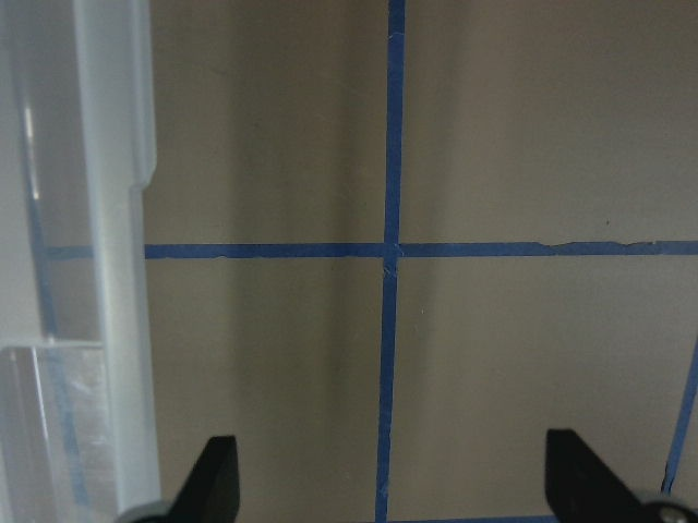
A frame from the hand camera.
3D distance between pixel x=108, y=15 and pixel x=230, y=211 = 22 cm
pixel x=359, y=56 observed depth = 31 cm
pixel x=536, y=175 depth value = 34 cm
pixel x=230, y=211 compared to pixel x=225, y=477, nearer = pixel x=225, y=477
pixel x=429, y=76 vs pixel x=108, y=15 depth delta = 20 cm
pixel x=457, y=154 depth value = 33 cm
